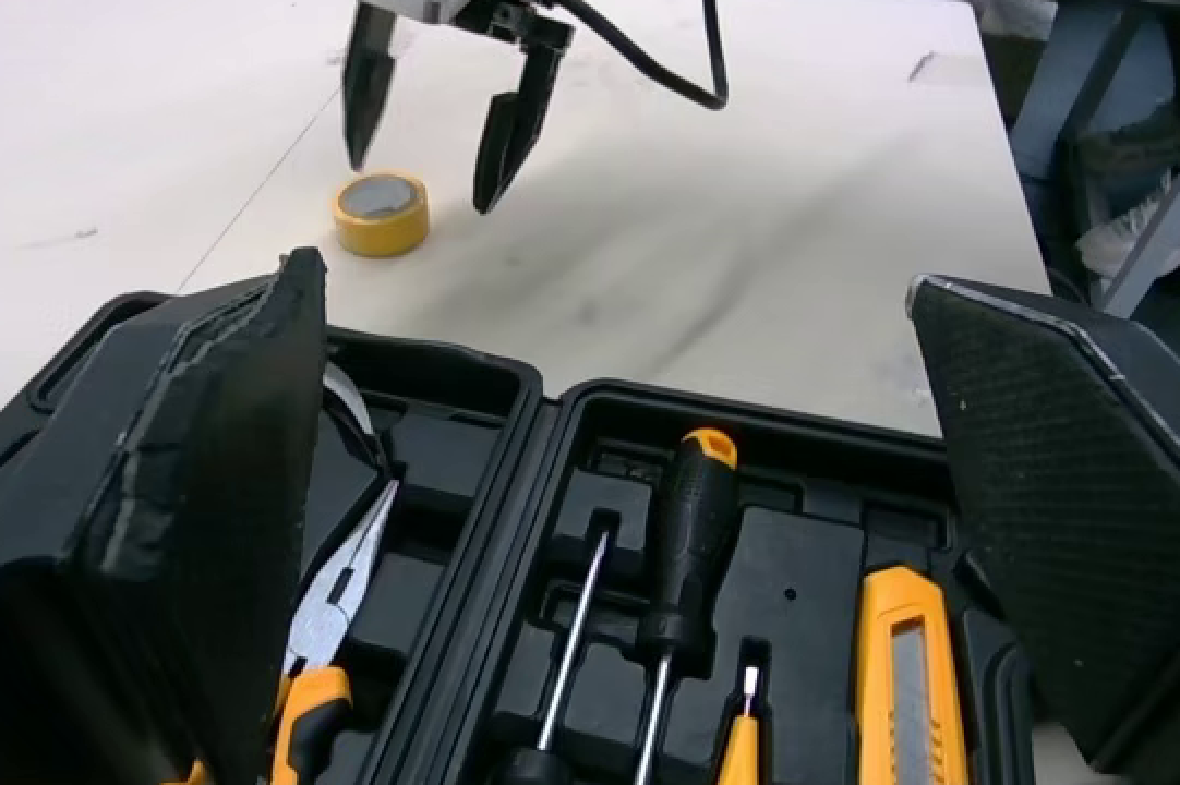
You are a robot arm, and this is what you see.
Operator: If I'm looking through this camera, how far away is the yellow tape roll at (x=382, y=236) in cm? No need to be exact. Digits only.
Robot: 40
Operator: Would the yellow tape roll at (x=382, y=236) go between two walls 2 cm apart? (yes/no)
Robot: No
